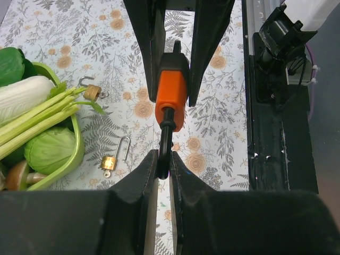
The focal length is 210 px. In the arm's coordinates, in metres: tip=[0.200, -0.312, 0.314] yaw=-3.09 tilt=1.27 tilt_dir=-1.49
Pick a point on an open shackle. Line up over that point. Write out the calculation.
Open shackle: at (114, 156)
Spot straight below the gripper: (164, 154)
Gap right in the image ≈ -0.129 m
Gap up in the image ≈ 0.074 m
Image right, in the arm's axes = (cos(yaw), sin(yaw)) = (cos(-3.09), sin(-3.09)) = (-0.999, -0.052)
Image up, in the arm's axes = (-sin(yaw), cos(yaw)) = (0.052, -0.999)
Move = gap right × image right + gap up × image up = -0.129 × (-0.999, -0.052) + 0.074 × (0.052, -0.999) = (0.133, -0.067) m
Target = tip + move = (0.200, -0.312) + (0.133, -0.067) = (0.333, -0.379) m
Length of the move = √(0.133² + (-0.067)²) = 0.149 m
Already lined up (within 0.02 m)? 0.149 ≥ 0.02, so no
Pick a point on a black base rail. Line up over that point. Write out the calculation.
Black base rail: at (273, 121)
Spot straight below the gripper: (164, 154)
Gap right in the image ≈ 0.220 m
Gap up in the image ≈ 0.151 m
Image right, in the arm's axes = (cos(yaw), sin(yaw)) = (cos(-3.09), sin(-3.09)) = (-0.999, -0.052)
Image up, in the arm's axes = (-sin(yaw), cos(yaw)) = (0.052, -0.999)
Move = gap right × image right + gap up × image up = 0.220 × (-0.999, -0.052) + 0.151 × (0.052, -0.999) = (-0.212, -0.162) m
Target = tip + move = (0.200, -0.312) + (-0.212, -0.162) = (-0.012, -0.474) m
Length of the move = √((-0.212)² + (-0.162)²) = 0.267 m
Already lined up (within 0.02 m)? 0.267 ≥ 0.02, so no
